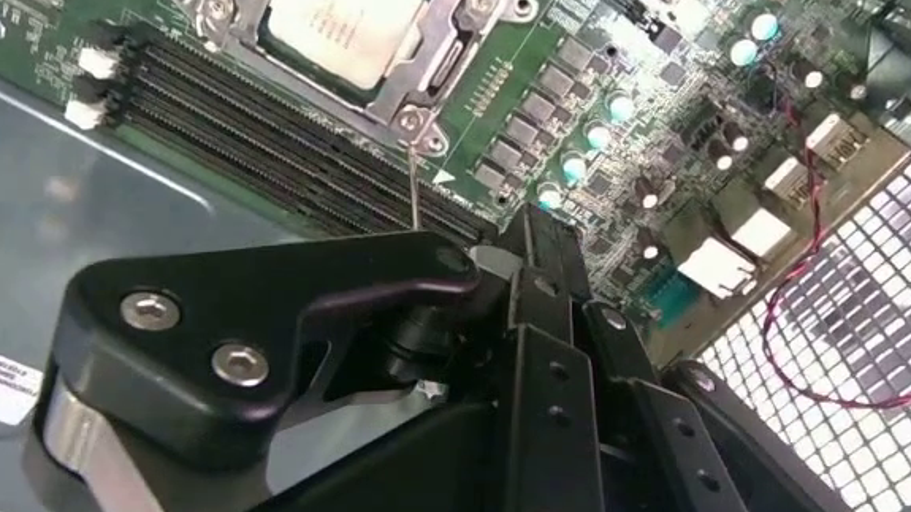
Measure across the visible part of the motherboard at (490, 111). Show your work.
Physical size ≈ 26.7 cm
Opposite edges: (60, 111), (856, 111)
Size in pixels = 856 − 60 = 796 px
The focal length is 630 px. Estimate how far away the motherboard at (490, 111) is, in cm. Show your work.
Distance = focal length × physical size ÷ size in pixels = 630 × 26.7 ÷ 796 = 21.1 cm
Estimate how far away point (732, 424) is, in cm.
10.7
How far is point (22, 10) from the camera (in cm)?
20.8
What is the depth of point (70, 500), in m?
0.076
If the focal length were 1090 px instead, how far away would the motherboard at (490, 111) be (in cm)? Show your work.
Distance = focal length × physical size ÷ size in pixels = 1090 × 26.7 ÷ 796 = 36.6 cm
